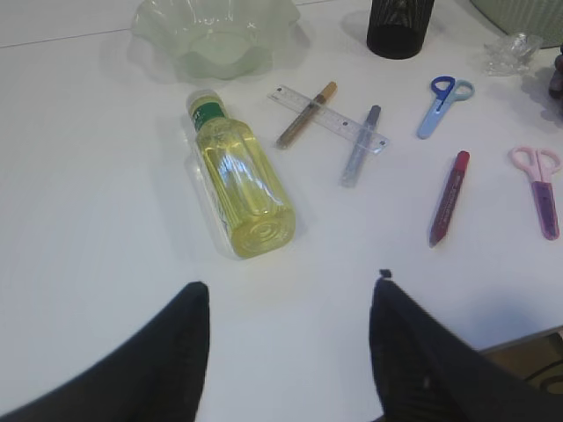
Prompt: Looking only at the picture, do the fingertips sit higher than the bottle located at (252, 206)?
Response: No

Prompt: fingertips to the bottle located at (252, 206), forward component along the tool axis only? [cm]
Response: Roughly 24.1 cm

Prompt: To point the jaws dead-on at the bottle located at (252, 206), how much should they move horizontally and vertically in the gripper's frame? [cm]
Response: 2.9 cm left, 6.8 cm down

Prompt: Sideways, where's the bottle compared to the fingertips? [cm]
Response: 2.9 cm left

